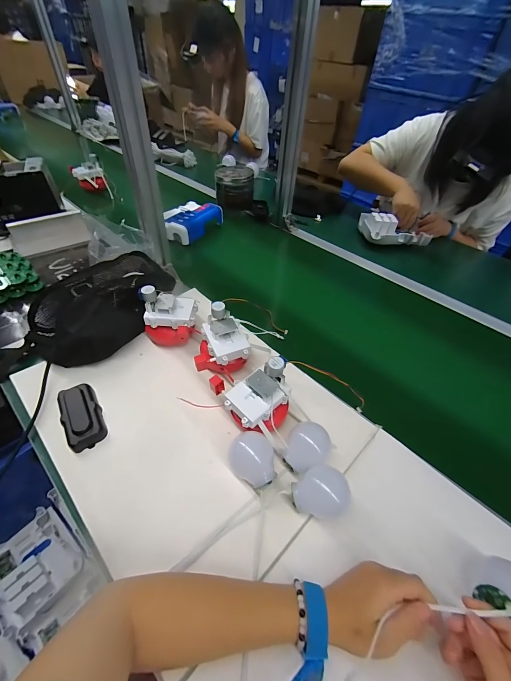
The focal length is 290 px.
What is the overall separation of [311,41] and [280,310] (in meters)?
0.703

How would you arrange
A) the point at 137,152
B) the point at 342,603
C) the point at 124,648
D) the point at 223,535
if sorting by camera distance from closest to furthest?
1. the point at 124,648
2. the point at 342,603
3. the point at 223,535
4. the point at 137,152

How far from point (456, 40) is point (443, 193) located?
1.102m

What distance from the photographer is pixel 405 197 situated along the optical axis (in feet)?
2.884

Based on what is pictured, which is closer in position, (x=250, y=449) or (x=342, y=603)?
(x=342, y=603)

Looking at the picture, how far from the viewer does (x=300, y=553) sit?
0.342 meters

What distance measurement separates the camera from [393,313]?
884mm

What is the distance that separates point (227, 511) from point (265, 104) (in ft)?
5.624

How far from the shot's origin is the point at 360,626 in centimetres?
26.3

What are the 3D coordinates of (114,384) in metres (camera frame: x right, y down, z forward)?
(-0.243, 0.075, 0.499)

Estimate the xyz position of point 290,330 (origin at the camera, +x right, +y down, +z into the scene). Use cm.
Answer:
(13.0, -3.9, 109.0)

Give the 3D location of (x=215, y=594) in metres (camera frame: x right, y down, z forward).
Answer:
(-0.042, 0.272, 0.311)

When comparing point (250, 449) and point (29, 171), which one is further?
point (29, 171)

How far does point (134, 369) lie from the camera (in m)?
0.522

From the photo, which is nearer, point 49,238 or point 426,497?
point 426,497

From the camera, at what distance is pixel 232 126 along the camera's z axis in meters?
1.464

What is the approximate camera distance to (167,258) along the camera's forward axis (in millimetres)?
675

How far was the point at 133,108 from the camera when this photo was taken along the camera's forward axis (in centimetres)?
47.5

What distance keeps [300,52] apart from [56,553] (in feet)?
4.053

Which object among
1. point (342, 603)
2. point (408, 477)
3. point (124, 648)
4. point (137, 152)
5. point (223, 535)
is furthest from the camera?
point (137, 152)

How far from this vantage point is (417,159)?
926mm

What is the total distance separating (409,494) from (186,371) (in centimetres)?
38.8

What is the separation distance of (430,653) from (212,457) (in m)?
0.307
